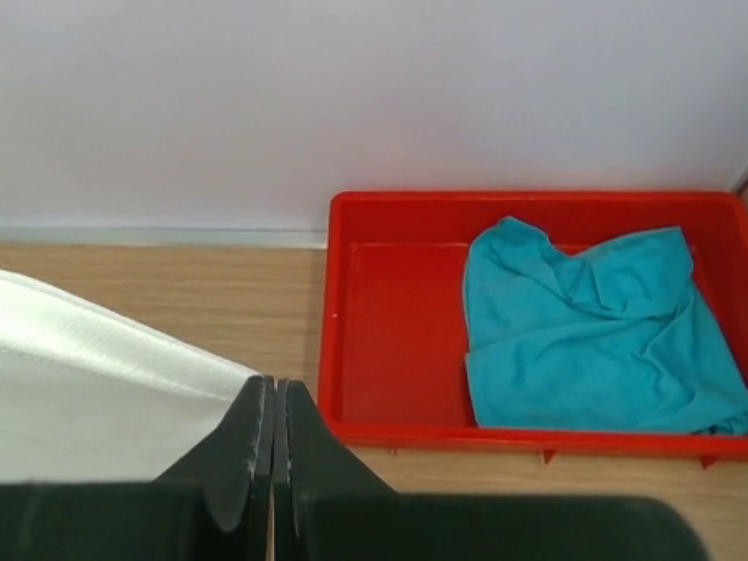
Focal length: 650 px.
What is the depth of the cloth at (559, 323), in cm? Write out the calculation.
Actual size ≈ 25.2 cm
Opposite edges: (468, 321), (719, 329)
Size in pixels = √((719 − 468)² + (329 − 321)²) = 251 px
Distance = focal length × actual size ÷ size in pixels = 650 × 25.2 ÷ 251 = 65.3 cm
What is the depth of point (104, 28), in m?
0.60
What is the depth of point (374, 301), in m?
0.74
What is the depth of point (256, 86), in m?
0.64
